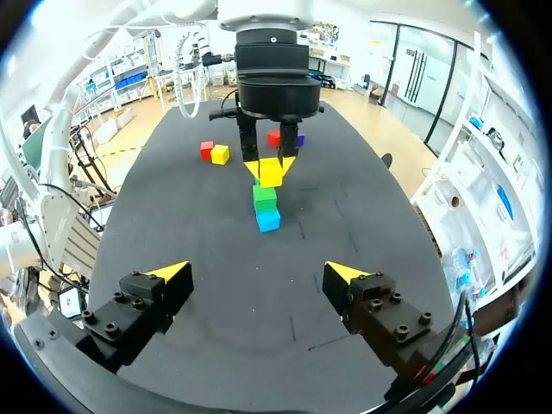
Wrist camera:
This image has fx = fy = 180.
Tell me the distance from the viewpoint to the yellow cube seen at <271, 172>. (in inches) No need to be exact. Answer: 10 in
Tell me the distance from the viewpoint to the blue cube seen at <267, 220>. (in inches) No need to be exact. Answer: 10 in
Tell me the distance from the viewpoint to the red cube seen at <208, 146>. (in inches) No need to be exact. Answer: 15 in
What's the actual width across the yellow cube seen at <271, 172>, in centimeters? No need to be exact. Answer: 3 cm
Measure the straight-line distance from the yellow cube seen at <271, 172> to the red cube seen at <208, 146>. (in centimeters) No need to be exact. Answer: 20 cm
